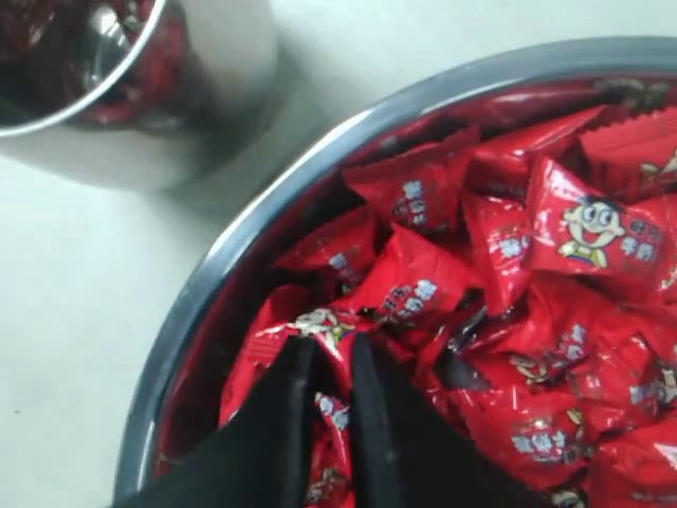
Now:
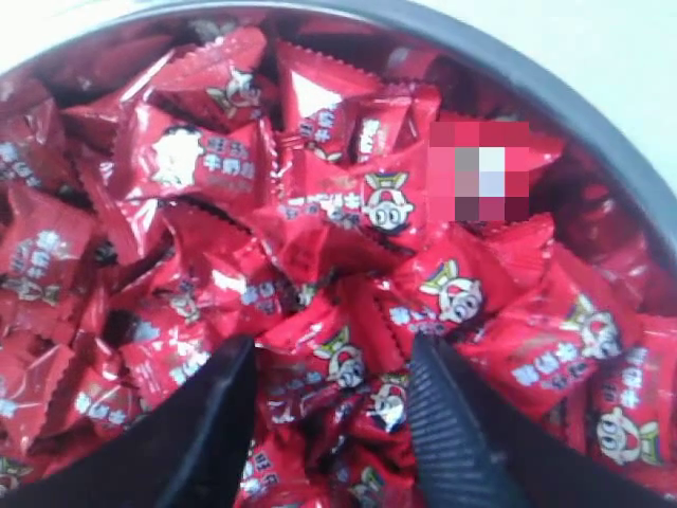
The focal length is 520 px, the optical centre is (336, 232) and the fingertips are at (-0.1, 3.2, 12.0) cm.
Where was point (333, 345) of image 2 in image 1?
out of view
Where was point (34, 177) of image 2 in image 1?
[423, 214]
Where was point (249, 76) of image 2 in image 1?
out of view
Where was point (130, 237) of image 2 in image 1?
[499, 294]
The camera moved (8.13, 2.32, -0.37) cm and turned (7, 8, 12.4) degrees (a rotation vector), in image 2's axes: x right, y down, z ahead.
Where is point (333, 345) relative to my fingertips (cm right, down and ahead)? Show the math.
Match in image 1: out of view, so can't triangulate
Depth by eye ≈ 12.4 cm
Right of the camera = (x − centre x) × depth / focal length = (333 − 336) × 12.4 / 520 = -0.1 cm
Down from the camera = (y − centre y) × depth / focal length = (345 − 232) × 12.4 / 520 = 2.7 cm
Offset = (right, down, depth) − fingertips = (-0.1, 2.7, 12.4) − (-0.1, 3.2, 12.0) = (0.0, -0.5, 0.4) cm
If I closed now, would that point be between the fingertips? maybe
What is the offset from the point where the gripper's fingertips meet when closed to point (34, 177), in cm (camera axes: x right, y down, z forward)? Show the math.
Match in image 1: (423, 214)
Lens distortion: small
Without the rotation = (423, 214) rotated by (-7, -8, -12.4) degrees = (351, 267)
Shift in x = 351 − 34 = 317 px
Pixels from centre = 351 − 336 = 15 px
Depth = (focal length × move right − pixels from centre × move ahead) / shift = (520 × 8.13 − 15 × (-0.37)) / 317 = (4227.6 − (-5.55)) / 317 = 4233.15 / 317 = 13.4 cm
Right of the camera = (x − centre x) × depth / focal length = (34 − 336) × 13.4 / 520 = -7.8 cm
Down from the camera = (y − centre y) × depth / focal length = (177 − 232) × 13.4 / 520 = -1.4 cm
Offset = (right, down, depth) − fingertips = (-7.8, -1.4, 13.4) − (-0.1, 3.2, 12.0) = (-7.7, -4.6, 1.4) cm
If I closed now, would that point be between the fingertips? no
